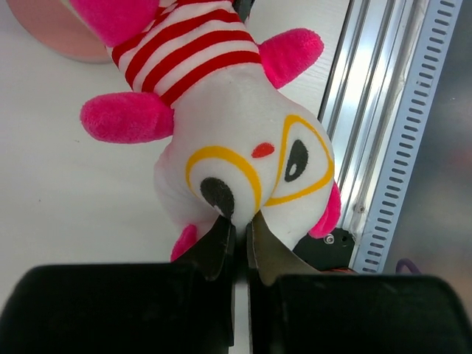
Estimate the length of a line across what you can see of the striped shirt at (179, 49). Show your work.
Physical size ≈ 6.6 cm
Edges: (125, 77), (240, 20)
Size in the image = √((240 - 125)² + (77 - 20)²) = 128 px
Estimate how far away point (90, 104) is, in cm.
12.5
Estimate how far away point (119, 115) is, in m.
0.127
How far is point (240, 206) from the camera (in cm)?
11.8
